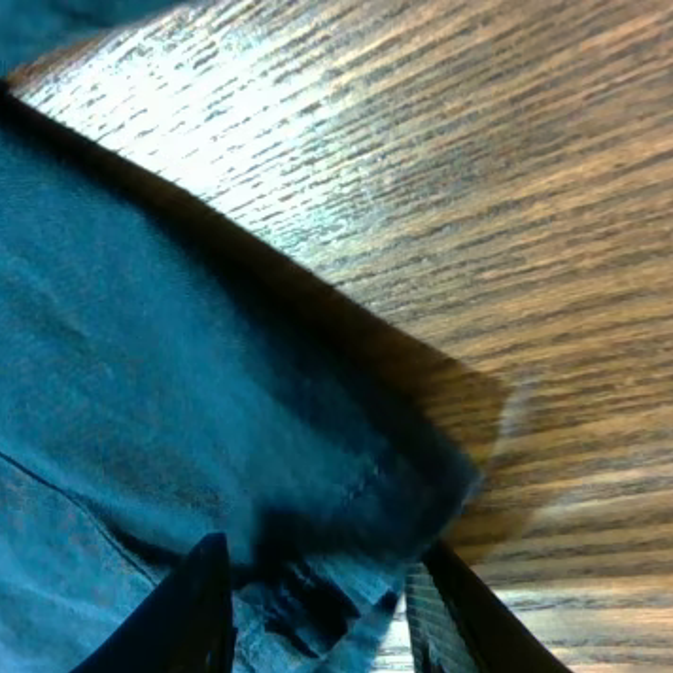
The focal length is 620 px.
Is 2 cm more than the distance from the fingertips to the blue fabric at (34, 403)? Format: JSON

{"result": false}

